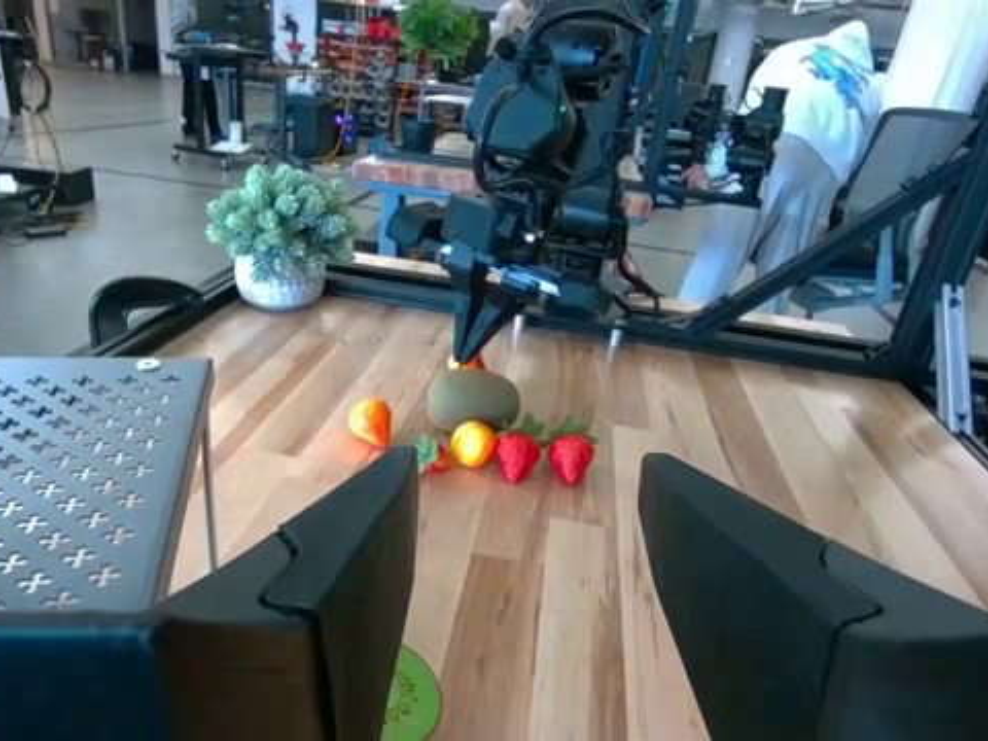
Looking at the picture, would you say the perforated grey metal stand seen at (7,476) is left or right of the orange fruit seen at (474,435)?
Left
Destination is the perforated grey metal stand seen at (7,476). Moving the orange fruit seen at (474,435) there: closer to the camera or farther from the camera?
Closer
